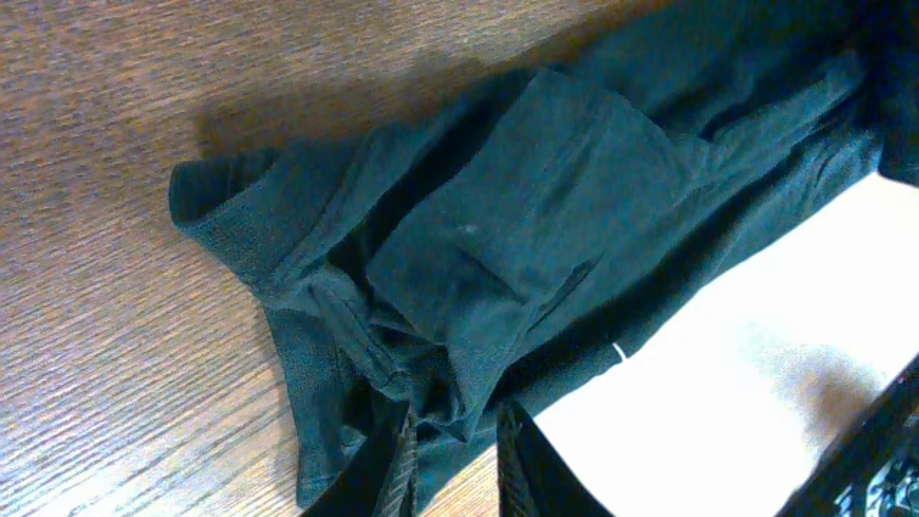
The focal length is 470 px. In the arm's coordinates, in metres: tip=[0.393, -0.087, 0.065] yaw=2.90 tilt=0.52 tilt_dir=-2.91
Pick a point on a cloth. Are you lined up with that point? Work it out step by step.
Cloth: pixel (467, 250)
Where the gripper would land: (377, 333)
Offset right in the picture ~ 0.026 m
Offset up in the picture ~ 0.026 m
Picture right, in the arm's axes = (cos(yaw), sin(yaw)) = (cos(2.90), sin(2.90)) = (-0.971, 0.239)
Picture up, in the arm's axes = (-sin(yaw), cos(yaw)) = (-0.239, -0.971)
Move = offset right * picture right + offset up * picture up = 0.026 * (-0.971, 0.239) + 0.026 * (-0.239, -0.971) = (-0.031, -0.019) m
New position = tip + move = (0.393, -0.087) + (-0.031, -0.019) = (0.362, -0.106) m
Distance to move = sqrt((-0.031)**2 + (-0.019)**2) = 0.036 m
Lined up (within 0.02 m)? 0.036 >= 0.02, so no
